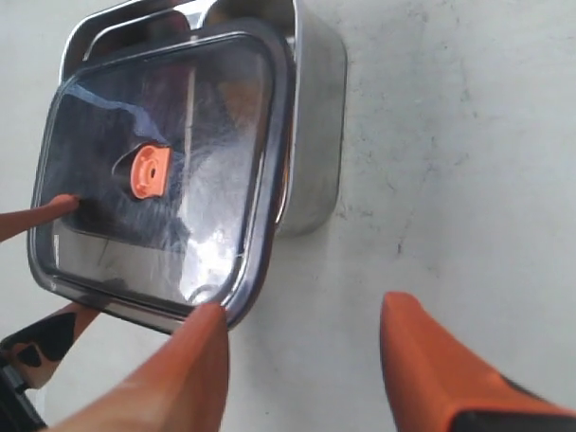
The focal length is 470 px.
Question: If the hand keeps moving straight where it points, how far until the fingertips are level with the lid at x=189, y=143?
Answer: approximately 12.8 cm

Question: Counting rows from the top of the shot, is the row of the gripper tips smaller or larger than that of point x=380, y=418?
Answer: smaller

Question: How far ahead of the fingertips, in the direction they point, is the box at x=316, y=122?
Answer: approximately 14.7 cm

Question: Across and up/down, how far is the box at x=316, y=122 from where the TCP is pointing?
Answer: right: 0.8 cm and up: 2.9 cm

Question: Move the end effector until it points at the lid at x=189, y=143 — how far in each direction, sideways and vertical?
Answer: left: 5.6 cm and up: 2.2 cm

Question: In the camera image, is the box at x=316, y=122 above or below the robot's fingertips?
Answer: above

